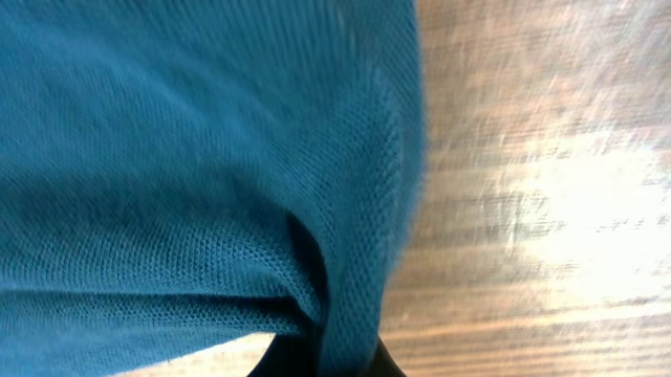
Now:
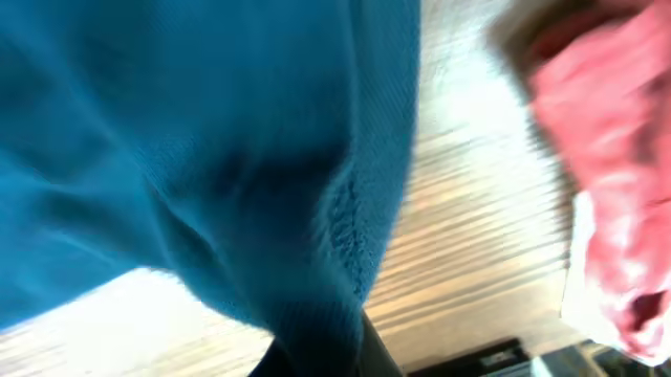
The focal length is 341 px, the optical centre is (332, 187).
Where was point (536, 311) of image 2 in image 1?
out of view
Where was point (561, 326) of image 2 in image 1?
out of view
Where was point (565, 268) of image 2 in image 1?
out of view
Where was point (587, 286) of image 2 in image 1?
out of view
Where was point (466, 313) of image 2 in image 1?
out of view
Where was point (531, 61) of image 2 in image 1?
out of view
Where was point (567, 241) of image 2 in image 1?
out of view
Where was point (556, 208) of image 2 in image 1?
out of view
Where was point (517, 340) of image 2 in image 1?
out of view
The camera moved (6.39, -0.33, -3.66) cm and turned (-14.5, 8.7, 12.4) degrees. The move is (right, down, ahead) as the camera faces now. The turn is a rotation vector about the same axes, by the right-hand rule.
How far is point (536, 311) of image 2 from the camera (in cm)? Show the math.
In image 1: out of view, so can't triangulate
Depth ≈ 25.5 cm
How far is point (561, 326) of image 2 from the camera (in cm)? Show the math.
In image 1: out of view, so can't triangulate
Depth ≈ 28.1 cm
